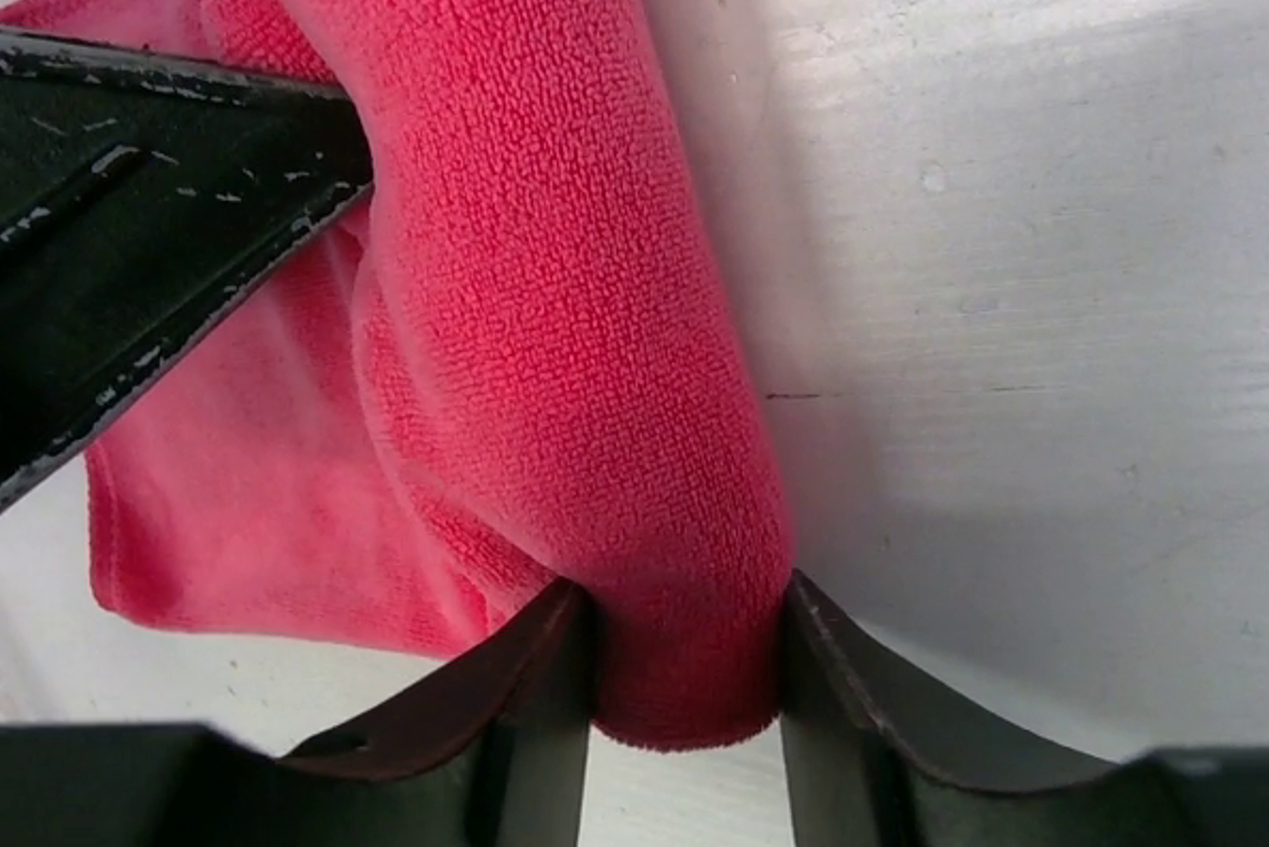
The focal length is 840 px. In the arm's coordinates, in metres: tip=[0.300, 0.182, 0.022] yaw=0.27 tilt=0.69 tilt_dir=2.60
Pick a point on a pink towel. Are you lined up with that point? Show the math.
Pink towel: at (485, 397)
Going straight down, the gripper lands at: (685, 587)
Offset right in the image ≈ -0.020 m
Offset up in the image ≈ 0.038 m
Image right, in the arm's axes = (cos(yaw), sin(yaw)) = (cos(0.27), sin(0.27)) = (0.964, 0.267)
Image up, in the arm's axes = (-sin(yaw), cos(yaw)) = (-0.267, 0.964)
Move = offset right × image right + offset up × image up = -0.020 × (0.964, 0.267) + 0.038 × (-0.267, 0.964) = (-0.029, 0.031) m
Goal = tip + move = (0.300, 0.182) + (-0.029, 0.031) = (0.271, 0.213) m
Length of the move = √((-0.029)² + 0.031²) = 0.042 m
Lined up (within 0.02 m)? 0.042 ≥ 0.02, so no
